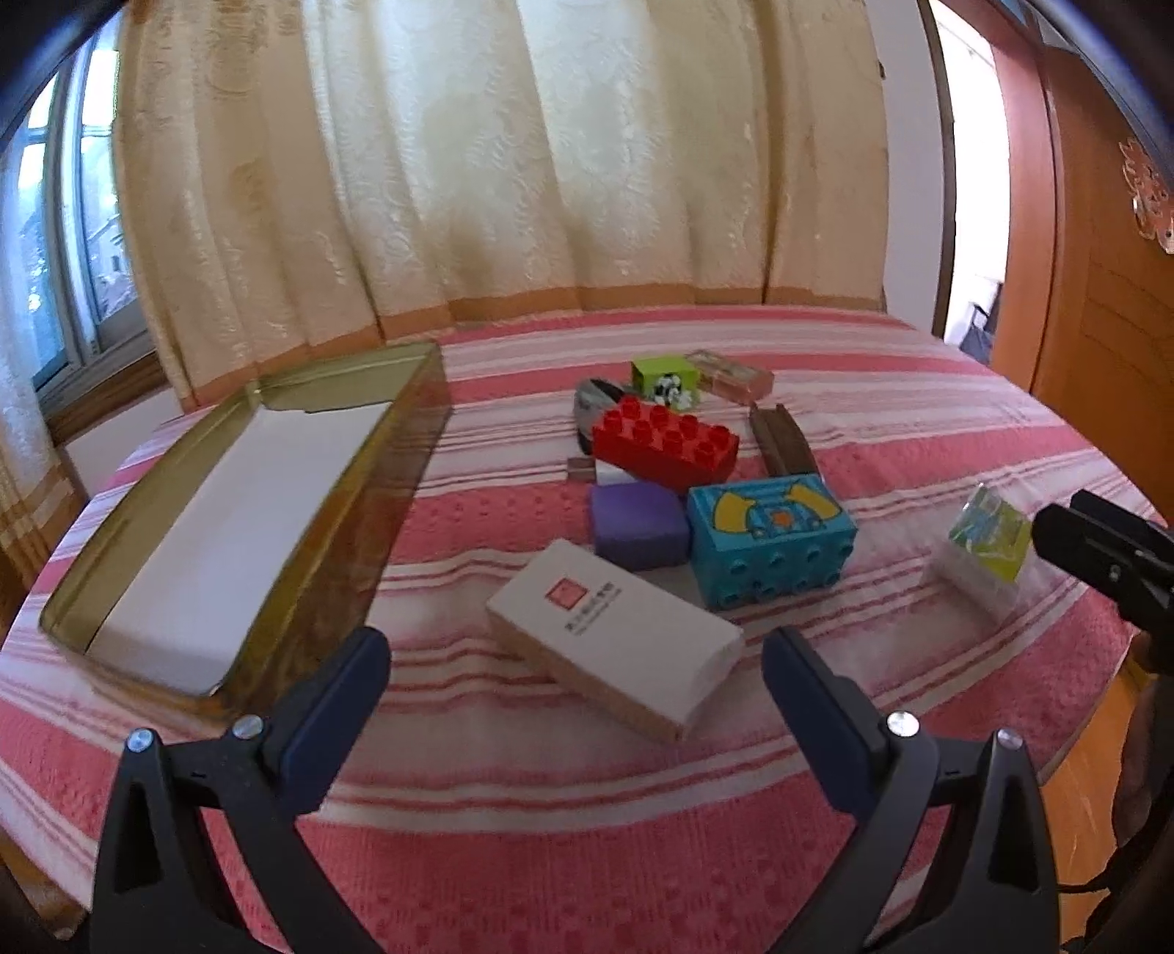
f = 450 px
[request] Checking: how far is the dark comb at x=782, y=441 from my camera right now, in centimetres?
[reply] 23.4 cm.
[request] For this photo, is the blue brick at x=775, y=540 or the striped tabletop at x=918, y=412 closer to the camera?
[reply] The blue brick.
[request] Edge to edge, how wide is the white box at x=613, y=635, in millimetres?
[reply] 43 mm.
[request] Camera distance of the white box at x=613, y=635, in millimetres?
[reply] 132 mm.
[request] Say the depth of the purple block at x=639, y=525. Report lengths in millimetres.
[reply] 181 mm.
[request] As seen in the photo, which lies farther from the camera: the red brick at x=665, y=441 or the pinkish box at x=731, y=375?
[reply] The pinkish box.
